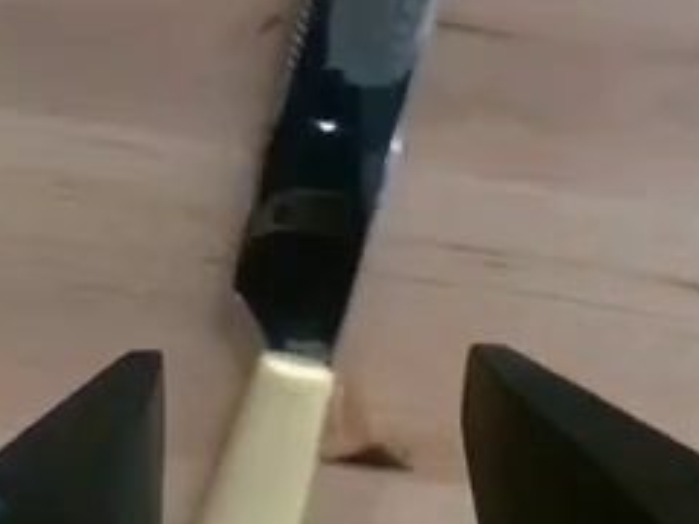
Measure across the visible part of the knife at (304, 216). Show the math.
Real size ≈ 1.5 cm
Edge pixels: (254, 203), (367, 232)
Size in pixels = sqrt((367 - 254)^2 + (232 - 203)^2) = 117 px
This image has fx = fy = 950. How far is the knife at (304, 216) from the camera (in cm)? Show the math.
Distance = focal length * real size / size in pixels = 950 * 1.5 / 117 = 12.2 cm
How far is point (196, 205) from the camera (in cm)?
12.5
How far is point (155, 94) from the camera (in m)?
0.120
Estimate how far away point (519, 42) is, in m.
0.121
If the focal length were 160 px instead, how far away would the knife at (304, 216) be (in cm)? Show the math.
Distance = focal length * real size / size in pixels = 160 * 1.5 / 117 = 2.1 cm
